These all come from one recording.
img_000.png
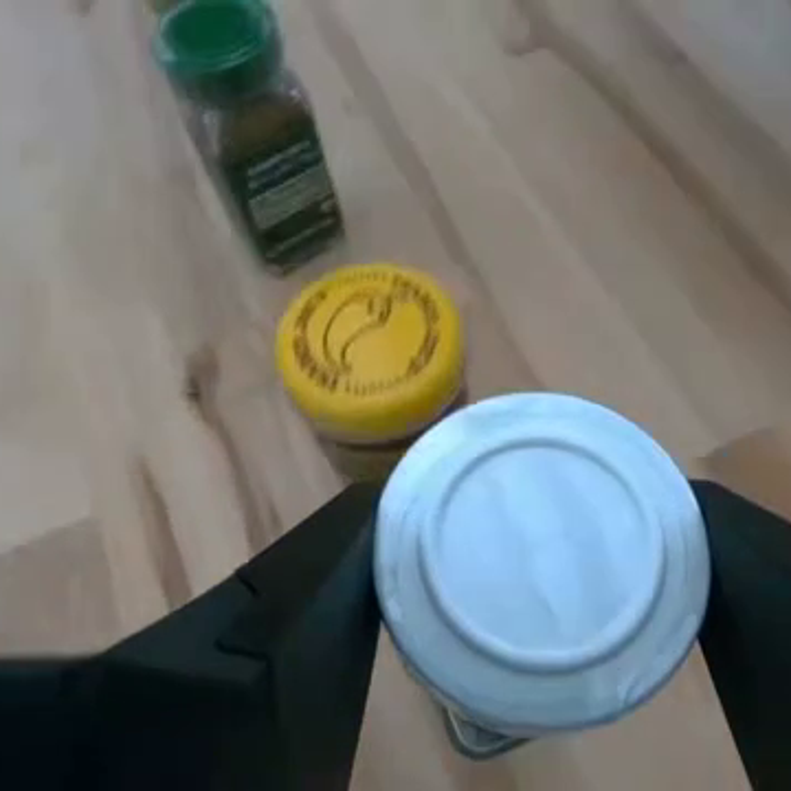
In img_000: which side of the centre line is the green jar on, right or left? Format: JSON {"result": "left"}
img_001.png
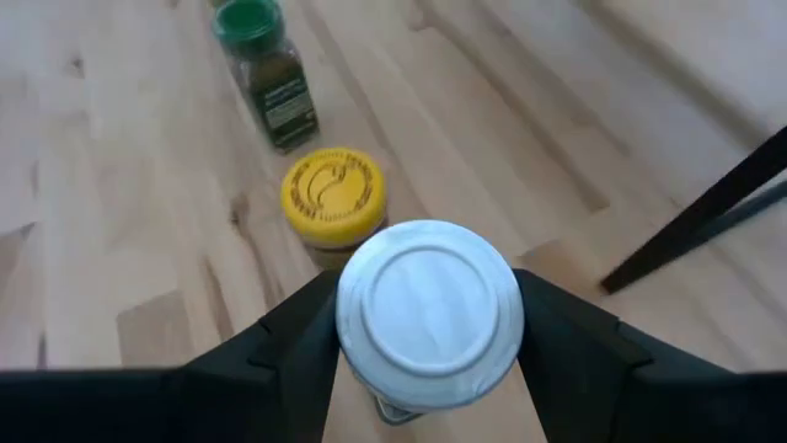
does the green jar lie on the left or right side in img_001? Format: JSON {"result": "left"}
